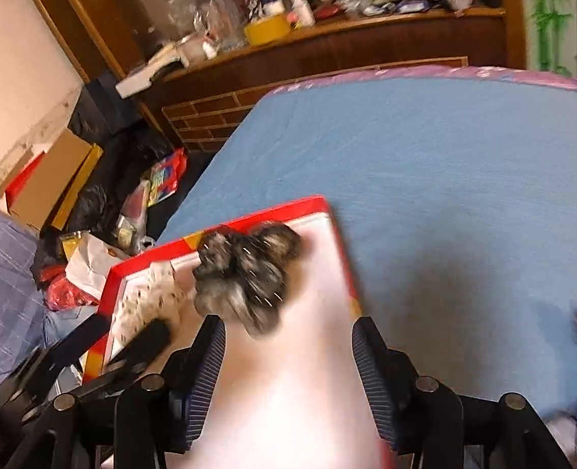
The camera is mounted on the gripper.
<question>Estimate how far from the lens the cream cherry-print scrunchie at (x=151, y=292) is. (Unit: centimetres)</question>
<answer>The range from the camera to the cream cherry-print scrunchie at (x=151, y=292) is 28.0 cm.</answer>
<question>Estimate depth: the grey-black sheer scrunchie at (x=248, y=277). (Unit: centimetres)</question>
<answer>Relative to the camera, the grey-black sheer scrunchie at (x=248, y=277) sits at a depth of 24.6 cm.</answer>
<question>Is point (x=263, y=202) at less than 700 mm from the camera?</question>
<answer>Yes.</answer>
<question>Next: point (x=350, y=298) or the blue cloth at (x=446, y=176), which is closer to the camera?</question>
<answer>Checking point (x=350, y=298) against the blue cloth at (x=446, y=176), the one with less depth is point (x=350, y=298).</answer>
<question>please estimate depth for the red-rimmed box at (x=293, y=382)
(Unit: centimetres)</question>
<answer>Measured from the camera, the red-rimmed box at (x=293, y=382) is 20.8 cm away.</answer>
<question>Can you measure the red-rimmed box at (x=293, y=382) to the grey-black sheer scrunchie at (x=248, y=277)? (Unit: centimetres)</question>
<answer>The straight-line distance between the red-rimmed box at (x=293, y=382) and the grey-black sheer scrunchie at (x=248, y=277) is 8.9 cm.</answer>
